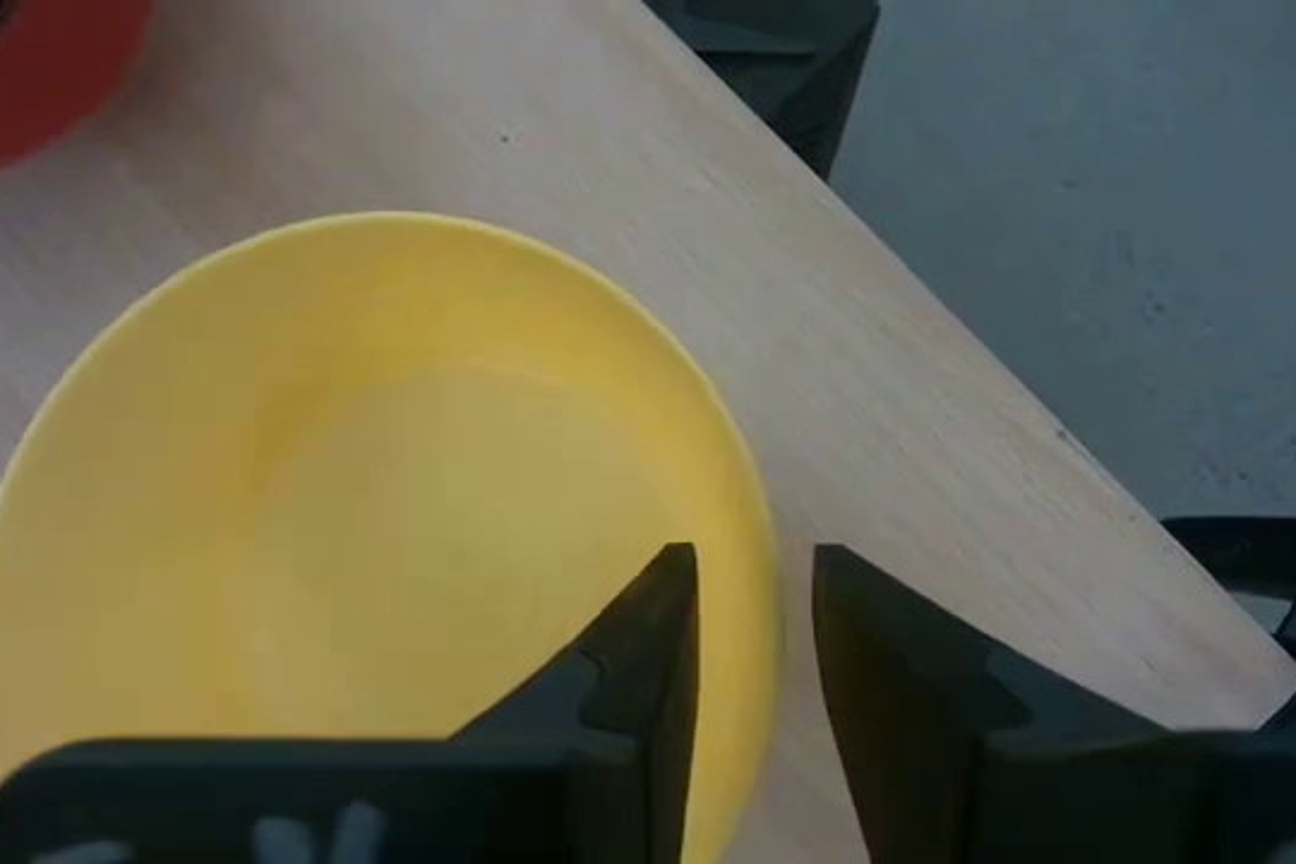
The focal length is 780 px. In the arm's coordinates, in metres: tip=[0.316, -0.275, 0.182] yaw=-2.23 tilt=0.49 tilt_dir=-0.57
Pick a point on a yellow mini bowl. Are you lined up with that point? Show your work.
Yellow mini bowl: at (366, 529)
Spot straight below the gripper: (752, 568)
Offset right in the picture: about -0.073 m
Offset up in the picture: about 0.006 m
Picture right, in the arm's axes = (cos(yaw), sin(yaw)) = (cos(-2.23), sin(-2.23)) = (-0.612, -0.790)
Picture up, in the arm's axes = (-sin(yaw), cos(yaw)) = (0.790, -0.612)
Move = offset right * picture right + offset up * picture up = -0.073 * (-0.612, -0.790) + 0.006 * (0.790, -0.612) = (0.049, 0.054) m
Goal = tip + move = (0.316, -0.275) + (0.049, 0.054) = (0.365, -0.221) m
Distance to move = sqrt(0.049^2 + 0.054^2) = 0.073 m
Lined up (within 0.02 m)? 0.073 >= 0.02, so no
